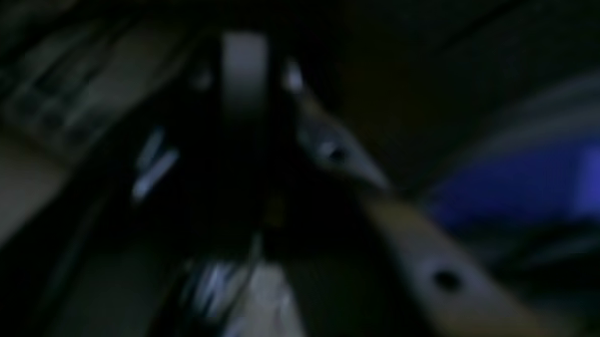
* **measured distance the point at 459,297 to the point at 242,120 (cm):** 5.4
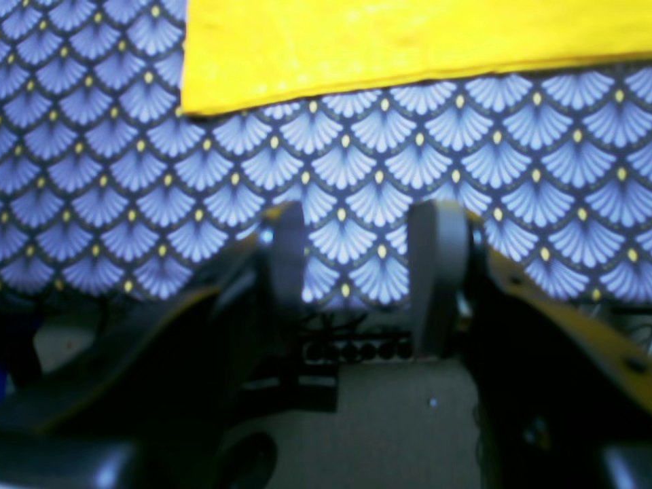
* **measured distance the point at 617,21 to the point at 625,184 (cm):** 8.7
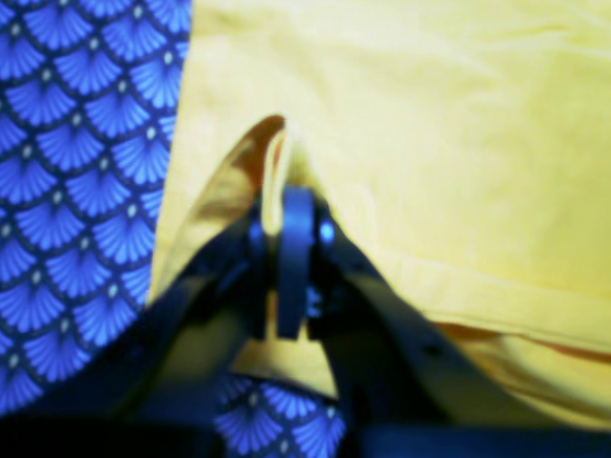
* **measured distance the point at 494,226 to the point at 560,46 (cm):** 10.6
